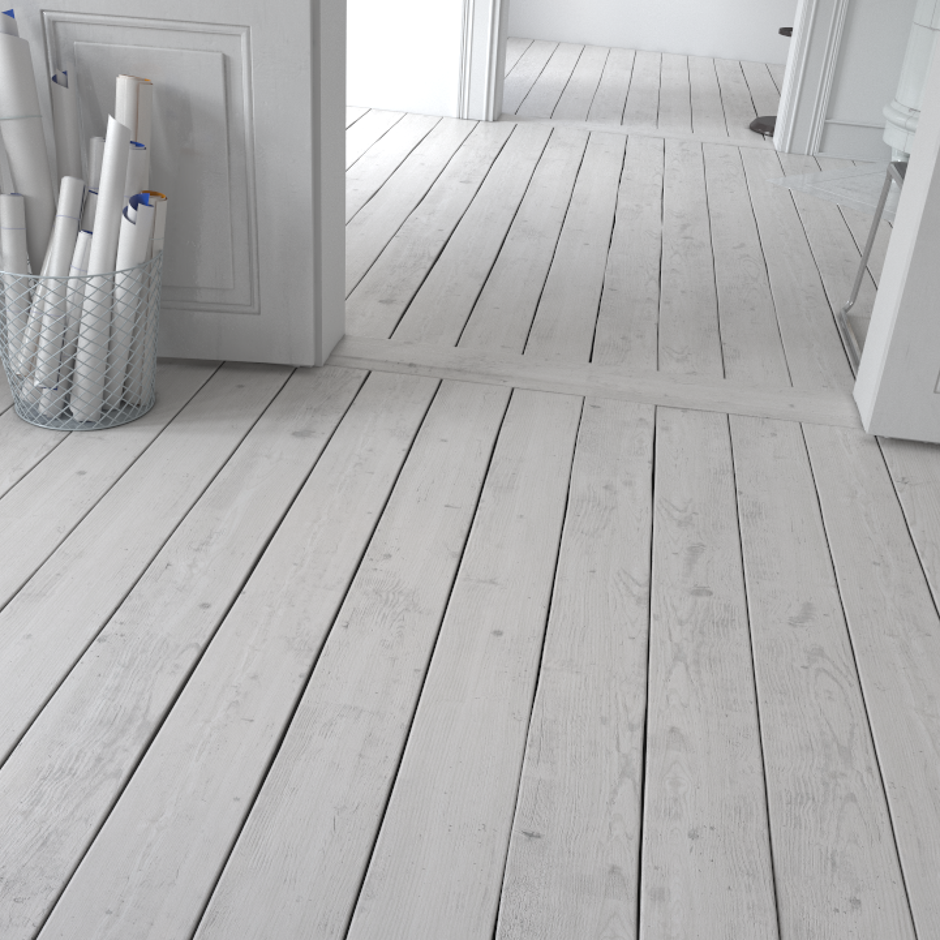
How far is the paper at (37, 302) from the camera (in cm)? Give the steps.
Endpoints: (55, 229), (18, 379)
True span ≈ 32.1 cm
Span in the image = √((55 − 18)² + (379 − 229)²) = 154 px
Focal length ≈ 1160 px
Depth = focal length × true span ÷ span in the image = 1160 × 32.1 ÷ 154 = 241.8 cm
